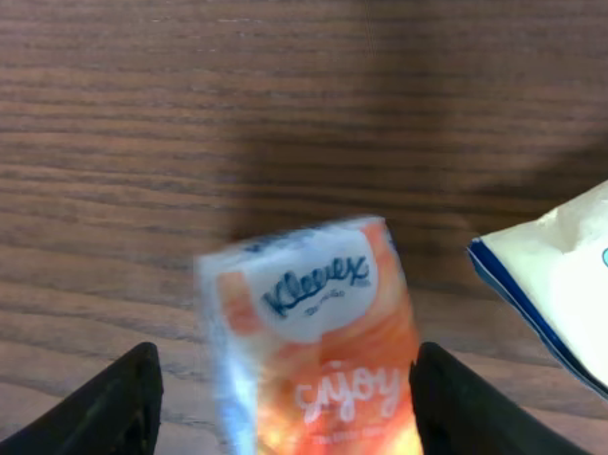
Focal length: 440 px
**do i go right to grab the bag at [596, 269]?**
Yep.

